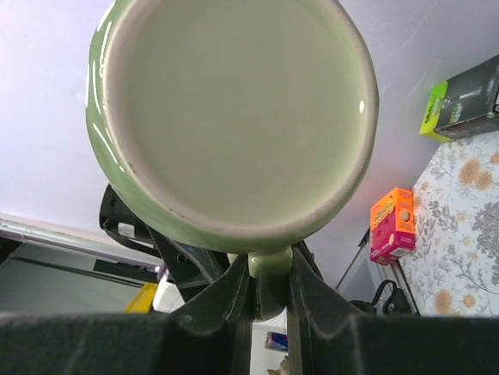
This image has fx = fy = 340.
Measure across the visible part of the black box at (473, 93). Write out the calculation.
Real size: about 10.7 cm
Endpoints: (468, 70), (482, 133)
Size in the image = sqrt((482 - 468)^2 + (133 - 70)^2) = 65 px
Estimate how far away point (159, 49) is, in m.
0.079
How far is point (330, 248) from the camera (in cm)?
89.7
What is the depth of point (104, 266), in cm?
95.1
